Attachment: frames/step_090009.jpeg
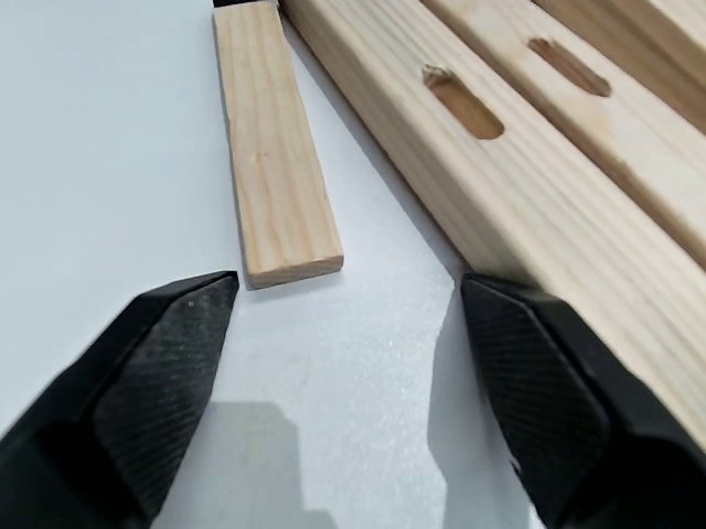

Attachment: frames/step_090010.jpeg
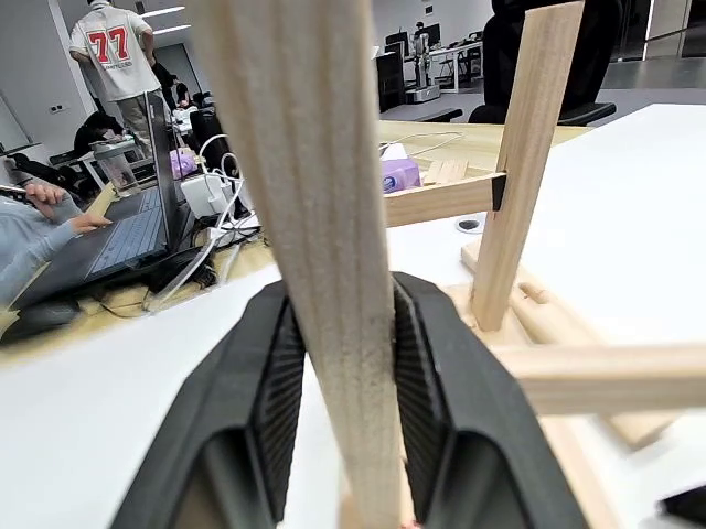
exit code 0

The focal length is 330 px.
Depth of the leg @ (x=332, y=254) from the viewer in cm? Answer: 6.5 centimeters
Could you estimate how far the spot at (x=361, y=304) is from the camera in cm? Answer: 7.0 centimeters
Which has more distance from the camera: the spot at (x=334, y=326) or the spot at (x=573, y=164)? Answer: The spot at (x=573, y=164)
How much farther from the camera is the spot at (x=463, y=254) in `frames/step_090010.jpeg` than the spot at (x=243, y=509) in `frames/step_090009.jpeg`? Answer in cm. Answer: 27.7 centimeters
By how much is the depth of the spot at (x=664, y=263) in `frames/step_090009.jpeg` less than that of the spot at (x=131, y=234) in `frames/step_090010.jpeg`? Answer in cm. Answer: 48.2 centimeters
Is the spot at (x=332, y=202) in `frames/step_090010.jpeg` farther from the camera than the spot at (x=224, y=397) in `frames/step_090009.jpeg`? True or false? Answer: False
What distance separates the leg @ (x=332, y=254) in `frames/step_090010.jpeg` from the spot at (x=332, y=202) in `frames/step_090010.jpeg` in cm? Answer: 1.0 centimeters
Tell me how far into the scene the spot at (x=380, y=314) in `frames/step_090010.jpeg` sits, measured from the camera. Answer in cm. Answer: 7.2 centimeters
